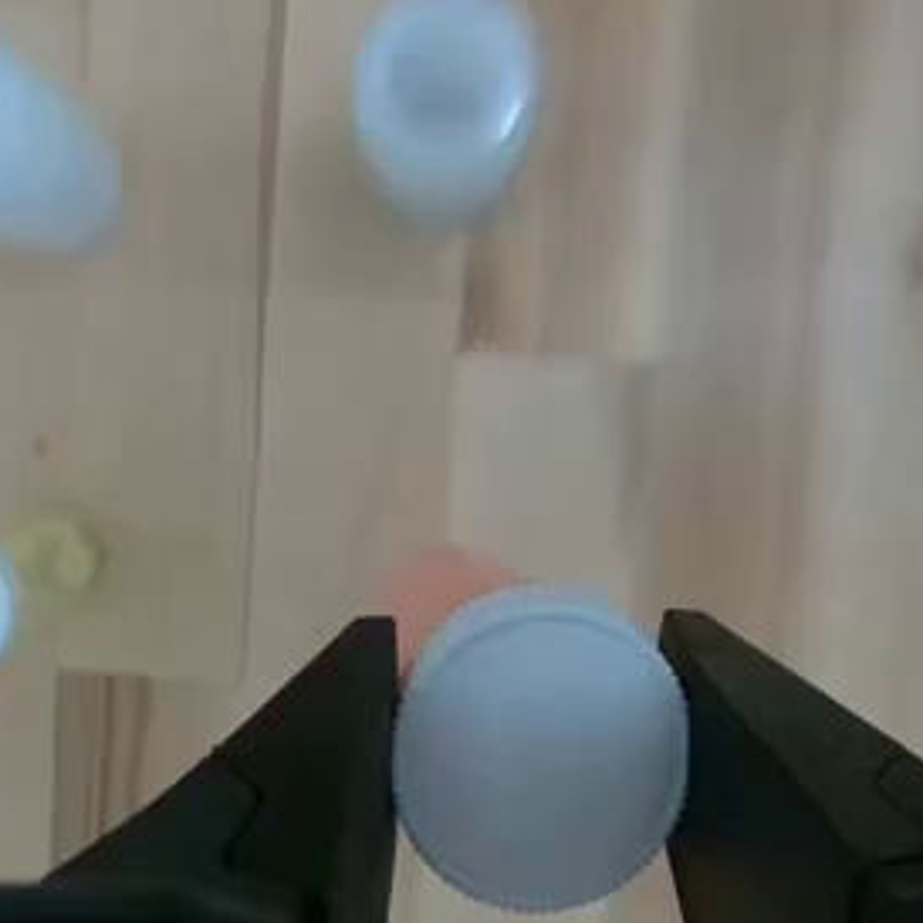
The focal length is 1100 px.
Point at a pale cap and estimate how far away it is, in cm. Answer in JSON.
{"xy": [542, 752], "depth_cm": 9.3}
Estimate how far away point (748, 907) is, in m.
0.077
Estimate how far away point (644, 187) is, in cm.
24.4
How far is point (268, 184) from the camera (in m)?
0.246
